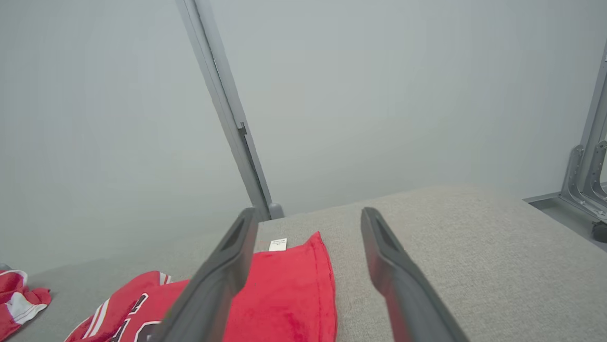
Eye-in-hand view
I'd like the distance from the camera to the spot at pixel (505, 208).

37.6 centimeters

Using depth, how far is the spot at pixel (545, 84) from the spot at pixel (526, 168)?

25.0 centimeters

the spot at pixel (463, 294) vs the spot at pixel (288, 33), which is further away

the spot at pixel (288, 33)

When you look at this picture and think about how far things are from the camera, which would you say is nearer, the spot at pixel (317, 244) or the spot at pixel (526, 168)?

the spot at pixel (317, 244)

Depth estimate for the spot at pixel (391, 130), please.

72.4 centimeters

Depth of the spot at pixel (545, 84) from the viewer?

68.3 centimeters

Estimate how far the spot at pixel (317, 244) lies from the spot at pixel (505, 208) in the physical scene.

29.0 centimeters

